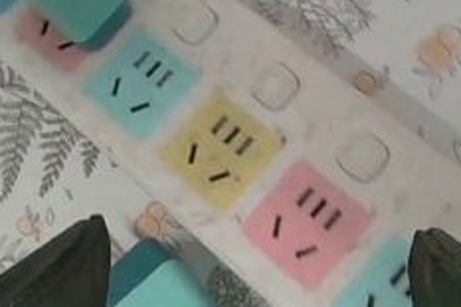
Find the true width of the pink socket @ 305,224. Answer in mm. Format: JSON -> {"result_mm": 34}
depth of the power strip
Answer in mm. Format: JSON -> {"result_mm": 280}
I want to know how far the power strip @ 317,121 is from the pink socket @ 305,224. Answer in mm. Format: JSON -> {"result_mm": 37}
